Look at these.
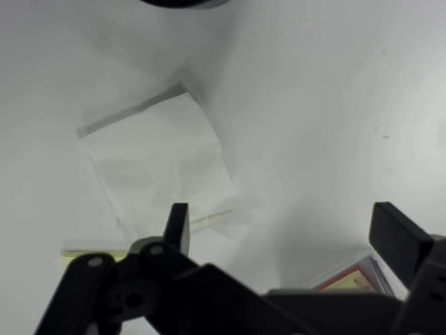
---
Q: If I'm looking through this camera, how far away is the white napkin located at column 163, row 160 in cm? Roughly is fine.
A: 33 cm
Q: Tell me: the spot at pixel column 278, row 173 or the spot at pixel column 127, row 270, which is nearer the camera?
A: The spot at pixel column 127, row 270
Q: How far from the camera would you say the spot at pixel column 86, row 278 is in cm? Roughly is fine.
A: 10 cm
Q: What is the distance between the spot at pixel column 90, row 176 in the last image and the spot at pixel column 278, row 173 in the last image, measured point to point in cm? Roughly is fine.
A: 19 cm
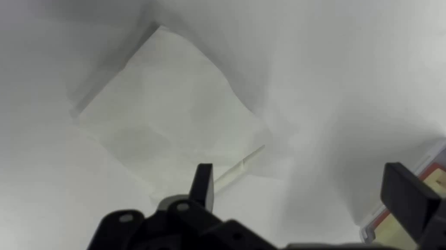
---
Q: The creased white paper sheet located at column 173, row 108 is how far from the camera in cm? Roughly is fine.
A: 27 cm
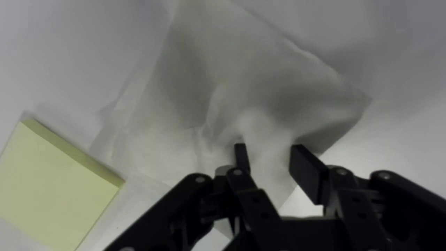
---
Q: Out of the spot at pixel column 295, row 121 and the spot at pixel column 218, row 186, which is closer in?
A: The spot at pixel column 218, row 186
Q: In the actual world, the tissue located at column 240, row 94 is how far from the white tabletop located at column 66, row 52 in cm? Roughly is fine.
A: 11 cm
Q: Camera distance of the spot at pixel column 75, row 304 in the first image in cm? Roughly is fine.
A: 9 cm
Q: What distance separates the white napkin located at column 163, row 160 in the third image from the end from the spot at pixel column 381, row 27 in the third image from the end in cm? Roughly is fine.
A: 22 cm
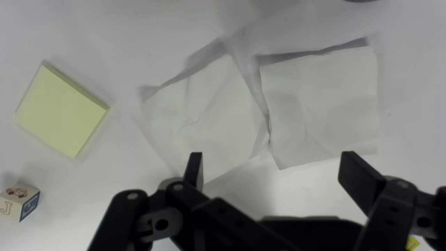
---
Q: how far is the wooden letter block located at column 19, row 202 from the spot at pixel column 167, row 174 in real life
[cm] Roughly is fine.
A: 18 cm
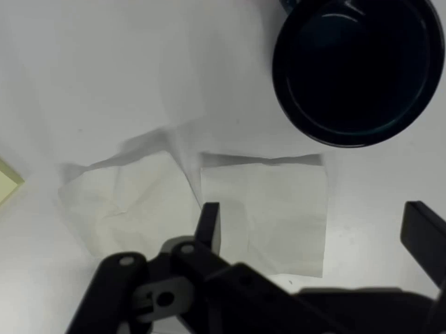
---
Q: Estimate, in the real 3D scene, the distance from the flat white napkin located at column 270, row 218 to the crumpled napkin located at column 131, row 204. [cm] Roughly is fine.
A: 14 cm
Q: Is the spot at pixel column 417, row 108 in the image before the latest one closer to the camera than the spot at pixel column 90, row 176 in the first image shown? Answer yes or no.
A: Yes
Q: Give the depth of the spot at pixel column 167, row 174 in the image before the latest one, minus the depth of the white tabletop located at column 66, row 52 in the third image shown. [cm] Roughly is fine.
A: 16 cm
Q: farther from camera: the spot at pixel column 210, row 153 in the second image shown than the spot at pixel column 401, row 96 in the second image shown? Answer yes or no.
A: Yes
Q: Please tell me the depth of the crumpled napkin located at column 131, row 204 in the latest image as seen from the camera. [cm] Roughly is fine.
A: 34 cm
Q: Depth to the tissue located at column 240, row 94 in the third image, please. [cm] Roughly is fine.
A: 16 cm
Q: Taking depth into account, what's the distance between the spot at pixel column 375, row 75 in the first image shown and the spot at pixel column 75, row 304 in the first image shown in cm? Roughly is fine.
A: 28 cm
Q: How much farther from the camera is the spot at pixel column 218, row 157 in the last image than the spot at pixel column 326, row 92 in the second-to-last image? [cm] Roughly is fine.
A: 4 cm
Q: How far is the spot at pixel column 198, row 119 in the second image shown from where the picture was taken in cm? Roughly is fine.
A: 27 cm
